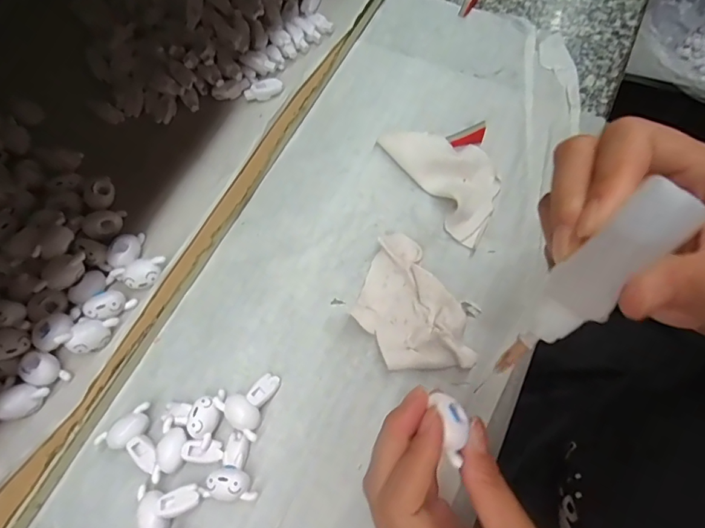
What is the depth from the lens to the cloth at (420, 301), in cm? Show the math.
Edges: (378, 237), (468, 369)
True span parallel to the image plane ≈ 10.2 cm
Apparent span = √((468 - 378)² + (369 - 237)²) = 160 px
Focal length ≈ 450 px
Depth = focal length · true span / apparent span = 450 · 10.2 / 160 = 28.7 cm
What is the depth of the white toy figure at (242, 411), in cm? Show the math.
Edges: (276, 375), (248, 440)
True span parallel to the image plane ≈ 4.2 cm
Apparent span = √((276 - 248)² + (440 - 375)²) = 71 px
Depth = focal length · true span / apparent span = 450 · 4.2 / 71 = 26.6 cm
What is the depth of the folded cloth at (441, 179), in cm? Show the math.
Edges: (384, 133), (473, 247)
True span parallel to the image plane ≈ 10.4 cm
Apparent span = √((473 - 384)² + (247 - 133)²) = 145 px
Depth = focal length · true span / apparent span = 450 · 10.4 / 145 = 32.3 cm
